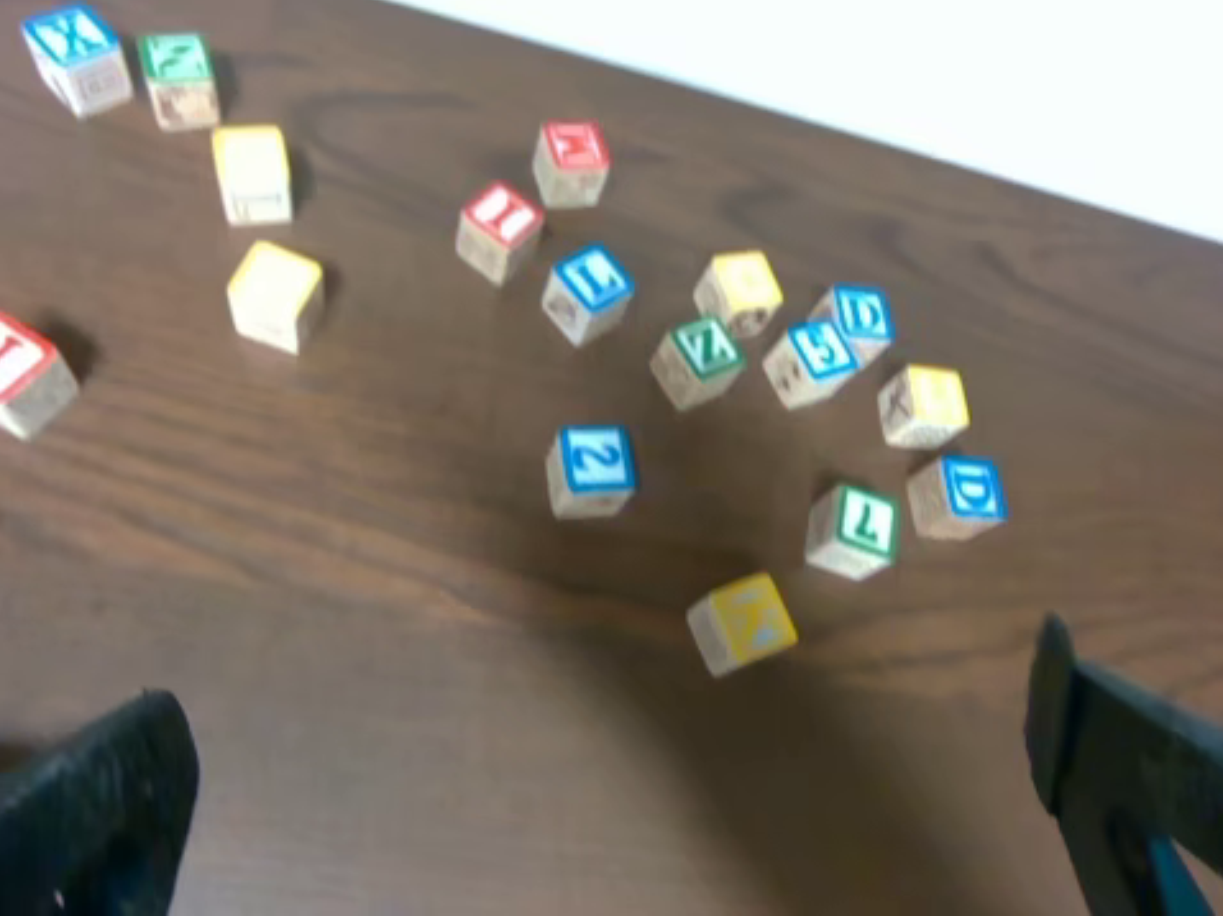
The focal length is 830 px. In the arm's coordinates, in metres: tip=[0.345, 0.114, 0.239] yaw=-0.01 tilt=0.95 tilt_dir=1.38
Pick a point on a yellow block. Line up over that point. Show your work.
Yellow block: at (743, 272)
Where the gripper would land: (437, 853)
Error right in the image: about 0.124 m
Error up in the image: about 0.267 m
Image right, in the arm's axes = (cos(yaw), sin(yaw)) = (cos(-0.01), sin(-0.01)) = (1.000, -0.010)
Image up, in the arm's axes = (-sin(yaw), cos(yaw)) = (0.010, 1.000)
Move = error right * image right + error up * image up = 0.124 * (1.000, -0.010) + 0.267 * (0.010, 1.000) = (0.127, 0.266) m
Goal = tip + move = (0.345, 0.114) + (0.127, 0.266) = (0.472, 0.380) m
Distance to move = sqrt(0.127^2 + 0.266^2) = 0.295 m
Lined up before the move (within 0.02 m)? 0.295 >= 0.02, so no
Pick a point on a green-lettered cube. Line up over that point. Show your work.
Green-lettered cube: at (850, 546)
Where the gripper would land: (437, 853)
Error right in the image: about 0.168 m
Error up in the image: about 0.126 m
Image right, in the arm's axes = (cos(yaw), sin(yaw)) = (cos(-0.01), sin(-0.01)) = (1.000, -0.010)
Image up, in the arm's axes = (-sin(yaw), cos(yaw)) = (0.010, 1.000)
Move = error right * image right + error up * image up = 0.168 * (1.000, -0.010) + 0.126 * (0.010, 1.000) = (0.169, 0.124) m
Goal = tip + move = (0.345, 0.114) + (0.169, 0.124) = (0.514, 0.238) m
Distance to move = sqrt(0.169^2 + 0.124^2) = 0.210 m
Lined up before the move (within 0.02 m)? 0.210 >= 0.02, so no
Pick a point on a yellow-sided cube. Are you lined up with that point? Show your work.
Yellow-sided cube: at (743, 630)
Where the gripper would land: (437, 853)
Error right in the image: about 0.113 m
Error up in the image: about 0.084 m
Image right, in the arm's axes = (cos(yaw), sin(yaw)) = (cos(-0.01), sin(-0.01)) = (1.000, -0.010)
Image up, in the arm's axes = (-sin(yaw), cos(yaw)) = (0.010, 1.000)
Move = error right * image right + error up * image up = 0.113 * (1.000, -0.010) + 0.084 * (0.010, 1.000) = (0.114, 0.083) m
Goal = tip + move = (0.345, 0.114) + (0.114, 0.083) = (0.459, 0.197) m
Distance to move = sqrt(0.114^2 + 0.083^2) = 0.141 m
Lined up (within 0.02 m)? 0.141 >= 0.02, so no
